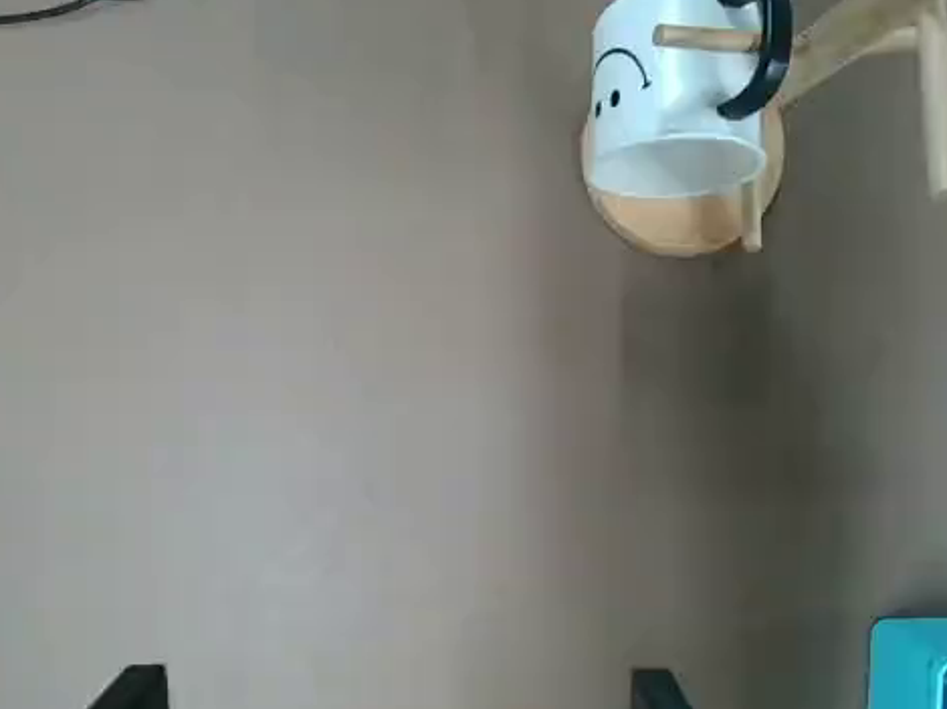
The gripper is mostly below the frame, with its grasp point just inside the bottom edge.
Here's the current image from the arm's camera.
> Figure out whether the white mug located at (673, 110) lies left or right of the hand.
My answer: right.
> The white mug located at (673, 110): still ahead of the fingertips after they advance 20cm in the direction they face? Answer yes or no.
yes
